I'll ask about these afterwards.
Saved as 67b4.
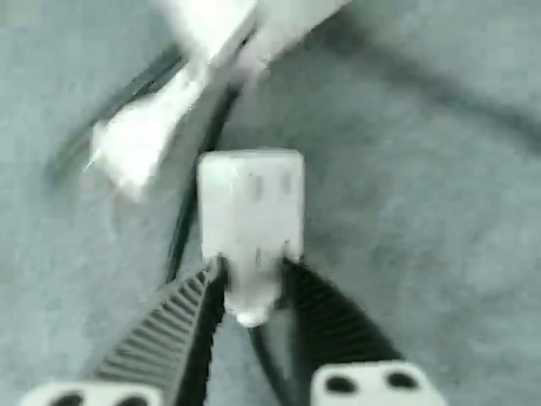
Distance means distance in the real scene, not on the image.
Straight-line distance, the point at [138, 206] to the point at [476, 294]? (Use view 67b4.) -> 126 millimetres
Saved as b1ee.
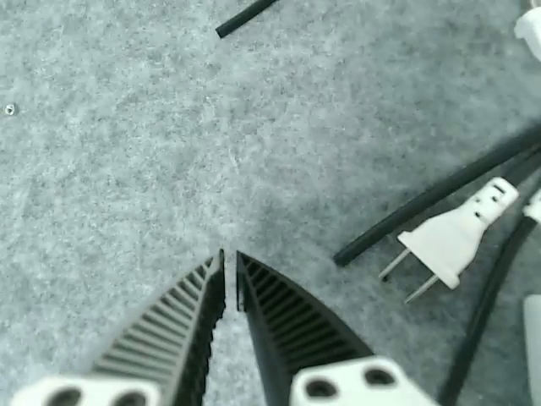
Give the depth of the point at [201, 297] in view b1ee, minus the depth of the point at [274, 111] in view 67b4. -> -31 millimetres
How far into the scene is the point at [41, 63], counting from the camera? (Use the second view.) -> 185 millimetres
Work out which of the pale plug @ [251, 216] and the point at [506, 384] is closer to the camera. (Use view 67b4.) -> the pale plug @ [251, 216]
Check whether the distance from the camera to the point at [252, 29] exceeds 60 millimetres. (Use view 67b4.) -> yes
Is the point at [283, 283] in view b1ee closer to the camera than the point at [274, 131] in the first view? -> yes
